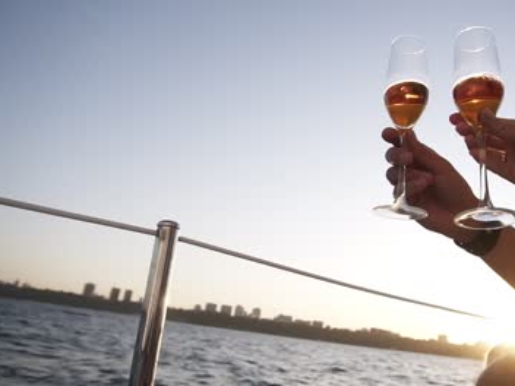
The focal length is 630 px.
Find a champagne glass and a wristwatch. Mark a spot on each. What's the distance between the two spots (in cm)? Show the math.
Champagne glass: at (470, 104), depth: about 68.8 cm
Wristwatch: at (480, 243), depth: about 69.4 cm
Gap across the image: about 15.4 cm
Depth gap = 69.4 - 68.8 = 0.6 cm
Distance = sqrt(gap across the image^2 + depth gap^2) = sqrt(15.4^2 + 0.6^2) = 15.4 cm
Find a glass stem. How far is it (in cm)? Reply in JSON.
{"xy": [483, 171], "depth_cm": 68.7}
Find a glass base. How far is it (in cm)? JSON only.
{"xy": [486, 218], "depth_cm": 66.0}
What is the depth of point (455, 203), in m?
0.755
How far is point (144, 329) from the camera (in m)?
0.713
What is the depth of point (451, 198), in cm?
75.6
